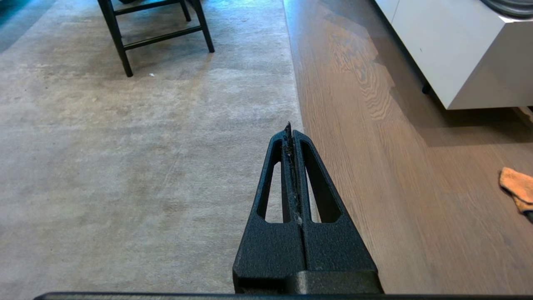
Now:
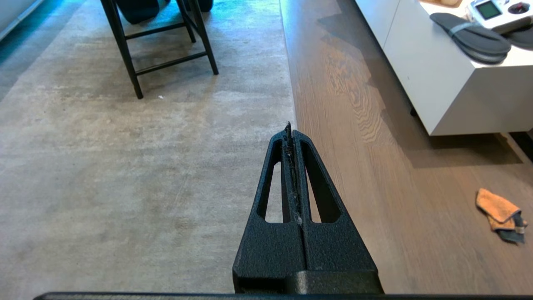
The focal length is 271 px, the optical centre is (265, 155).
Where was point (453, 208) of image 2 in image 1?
[474, 189]
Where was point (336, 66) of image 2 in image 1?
[340, 44]
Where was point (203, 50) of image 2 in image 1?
[198, 25]
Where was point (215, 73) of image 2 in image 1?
[211, 51]
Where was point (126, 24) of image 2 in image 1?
[117, 4]
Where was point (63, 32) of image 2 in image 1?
[50, 11]
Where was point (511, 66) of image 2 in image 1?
out of view
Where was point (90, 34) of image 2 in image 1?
[78, 13]
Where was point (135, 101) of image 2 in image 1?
[124, 79]
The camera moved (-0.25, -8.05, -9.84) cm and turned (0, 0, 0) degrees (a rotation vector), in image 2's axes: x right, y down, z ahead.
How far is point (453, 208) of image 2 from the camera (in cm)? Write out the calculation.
Match in image 1: (474, 189)
Lens distortion: small
Without the rotation = (474, 189) rotated by (0, 0, 0) degrees = (474, 189)
Disparity in x = 474 - 453 = 21 px
Pixels from centre = 474 - 265 = 209 px
Depth = (focal length × move right - pixels from centre × move ahead) / disparity = (271 × (-0.25) - 209 × (-9.84)) / 21 = (-67.75 - (-2056.56)) / 21 = 1988.81 / 21 = 94.7 cm
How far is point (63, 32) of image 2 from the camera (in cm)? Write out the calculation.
Match in image 1: (50, 11)
Lens distortion: small
Without the rotation = (50, 11) rotated by (0, 0, 0) degrees = (50, 11)
Disparity in y = 11 - 32 = -21 px
Pixels from centre = 11 - 155 = -144 px
Depth = (focal length × move down - pixels from centre × move ahead) / disparity = (271 × (-8.05) - (-144) × (-9.84)) / (-21) = (-2181.55 - 1416.96) / (-21) = -3598.51 / (-21) = 171.4 cm
